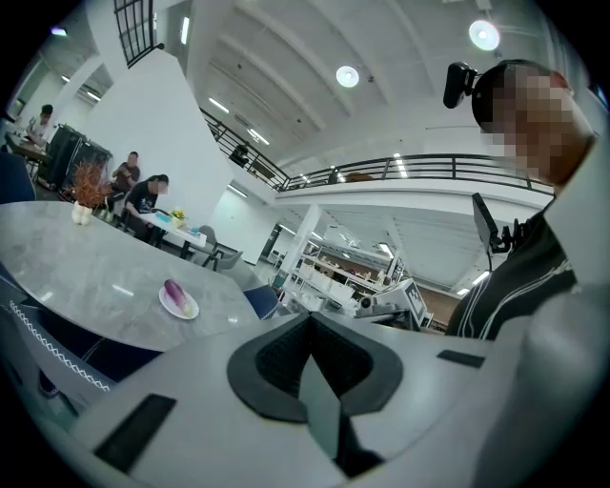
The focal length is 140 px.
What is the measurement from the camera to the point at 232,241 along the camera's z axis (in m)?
5.53

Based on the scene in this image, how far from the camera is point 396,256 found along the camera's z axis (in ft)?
6.08

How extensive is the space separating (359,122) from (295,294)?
6049 mm

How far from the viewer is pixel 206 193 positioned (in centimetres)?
269.1

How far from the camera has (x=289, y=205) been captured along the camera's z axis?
4619mm

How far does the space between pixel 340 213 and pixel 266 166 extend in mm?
3430

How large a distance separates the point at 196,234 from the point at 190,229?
0.16 metres

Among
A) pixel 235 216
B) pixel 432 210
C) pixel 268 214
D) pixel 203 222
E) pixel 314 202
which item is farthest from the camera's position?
pixel 268 214

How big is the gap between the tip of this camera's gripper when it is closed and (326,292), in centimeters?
247.1

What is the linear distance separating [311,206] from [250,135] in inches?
224.83

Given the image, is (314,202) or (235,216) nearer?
(314,202)

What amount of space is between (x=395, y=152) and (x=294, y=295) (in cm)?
545.8

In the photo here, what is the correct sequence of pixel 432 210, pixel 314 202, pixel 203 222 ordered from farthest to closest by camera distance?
pixel 314 202 → pixel 203 222 → pixel 432 210

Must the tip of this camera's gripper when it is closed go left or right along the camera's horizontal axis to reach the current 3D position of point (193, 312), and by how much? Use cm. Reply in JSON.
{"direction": "left", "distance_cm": 40.1}

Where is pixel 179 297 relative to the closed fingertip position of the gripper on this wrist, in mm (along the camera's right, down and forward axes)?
(-447, 135, 274)

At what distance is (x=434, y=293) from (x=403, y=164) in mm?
5169

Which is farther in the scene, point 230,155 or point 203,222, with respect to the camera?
point 230,155

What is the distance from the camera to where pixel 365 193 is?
2.66 m

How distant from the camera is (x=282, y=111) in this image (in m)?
4.79

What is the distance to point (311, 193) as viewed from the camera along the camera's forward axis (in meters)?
3.88

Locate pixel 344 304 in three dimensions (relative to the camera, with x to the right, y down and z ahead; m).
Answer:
(0.626, 1.029, 2.270)

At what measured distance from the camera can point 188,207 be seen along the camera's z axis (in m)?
2.47

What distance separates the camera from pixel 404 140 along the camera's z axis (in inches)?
137.94

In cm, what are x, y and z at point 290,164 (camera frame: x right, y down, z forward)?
(-81.8, -383.0, 646.4)

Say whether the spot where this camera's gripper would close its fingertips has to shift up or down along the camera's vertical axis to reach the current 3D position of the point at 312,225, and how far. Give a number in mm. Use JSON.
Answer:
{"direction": "up", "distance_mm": 490}

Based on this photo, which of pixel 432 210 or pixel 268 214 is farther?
pixel 268 214

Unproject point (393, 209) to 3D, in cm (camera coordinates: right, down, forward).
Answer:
(149.4, -59.3, 226.0)
